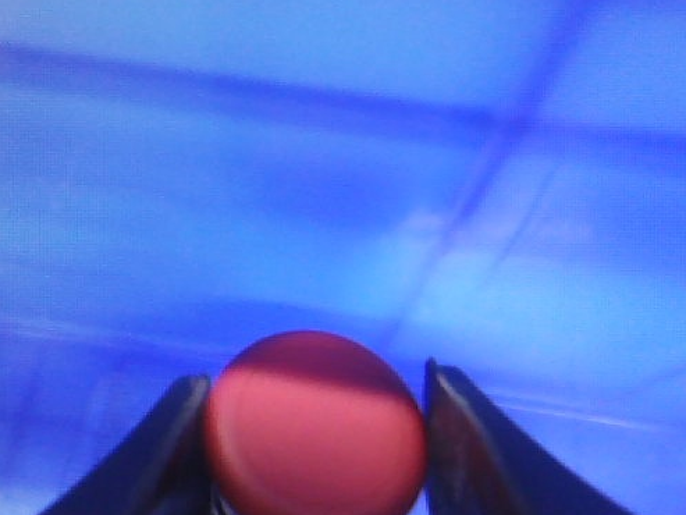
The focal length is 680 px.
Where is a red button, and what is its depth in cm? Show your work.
Pixel: (316, 437)
Edges: (206, 442), (425, 442)
Span in pixels = 425 - 206 = 219 px
Actual span: about 3.3 cm
Distance from the camera = focal length * actual span / span in pixels = 680 * 3.3 / 219 = 10.2 cm
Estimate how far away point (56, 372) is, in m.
0.186
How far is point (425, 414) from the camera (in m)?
0.113
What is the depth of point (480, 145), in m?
0.090
